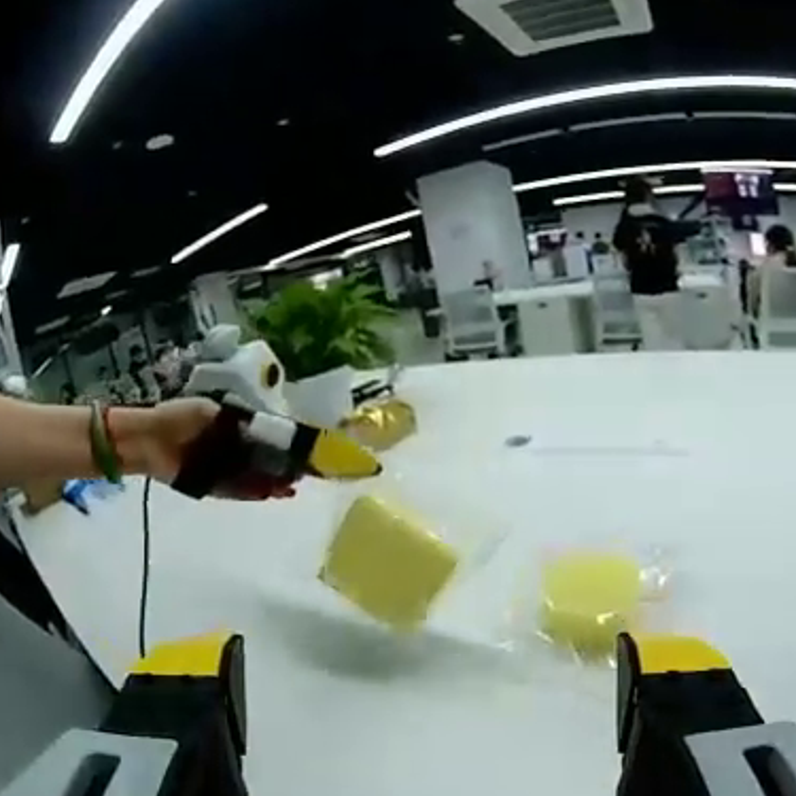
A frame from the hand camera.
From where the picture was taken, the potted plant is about 84.2 cm away.
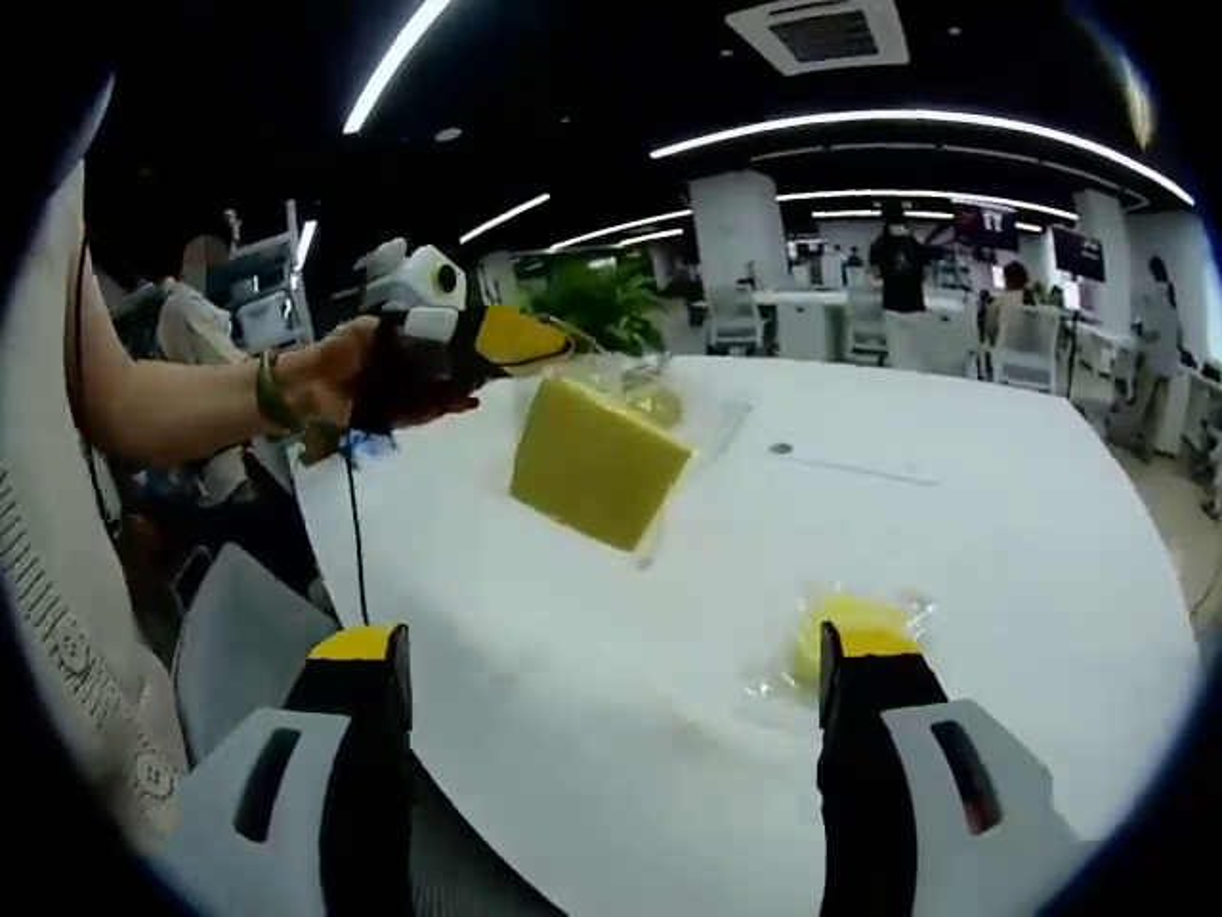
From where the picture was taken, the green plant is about 77.8 cm away.
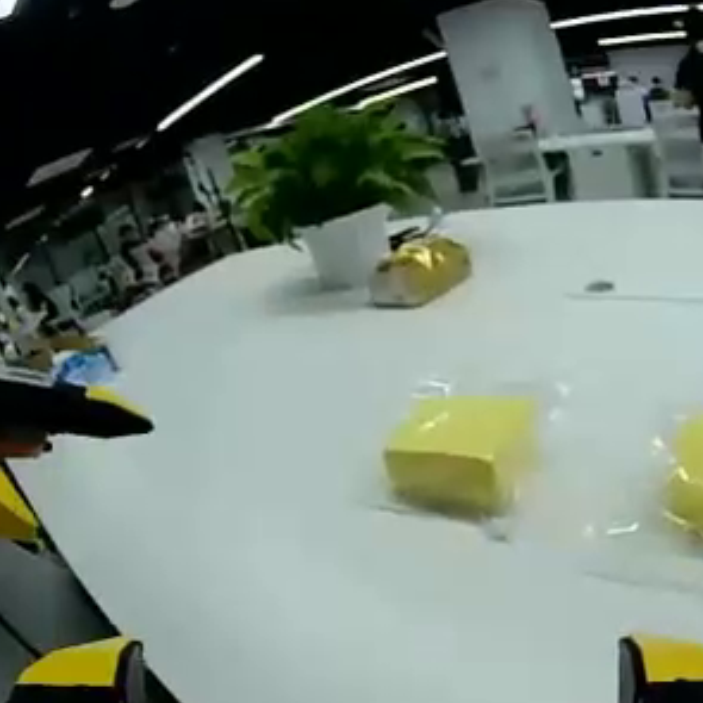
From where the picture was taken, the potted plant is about 72.4 cm away.
